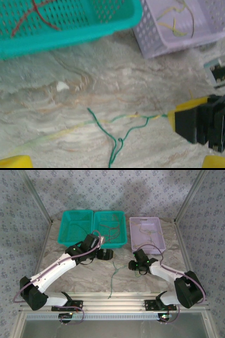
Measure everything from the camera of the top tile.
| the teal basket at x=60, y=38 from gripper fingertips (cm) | 17 |
